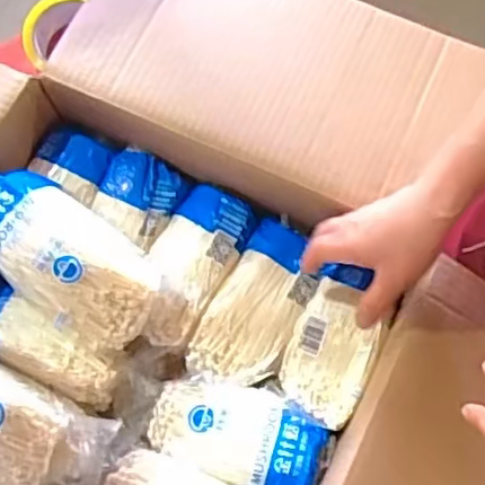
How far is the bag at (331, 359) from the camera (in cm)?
61.1
